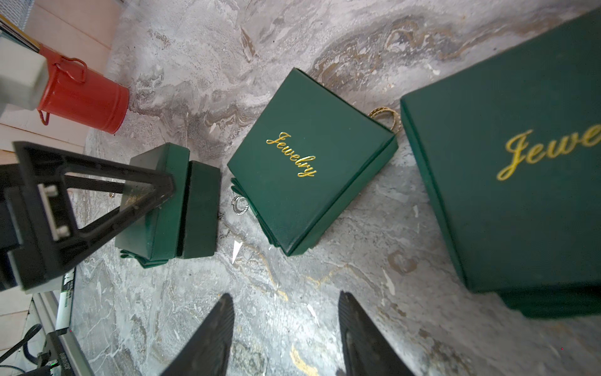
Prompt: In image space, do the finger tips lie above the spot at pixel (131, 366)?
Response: yes

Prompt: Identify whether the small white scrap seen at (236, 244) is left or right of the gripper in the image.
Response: left

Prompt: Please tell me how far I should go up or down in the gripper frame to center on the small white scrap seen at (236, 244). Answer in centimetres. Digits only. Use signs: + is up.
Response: -4.4

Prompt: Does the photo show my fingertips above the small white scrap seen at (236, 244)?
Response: no

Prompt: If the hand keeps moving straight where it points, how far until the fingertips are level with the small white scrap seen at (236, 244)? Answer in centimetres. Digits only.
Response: 8.7

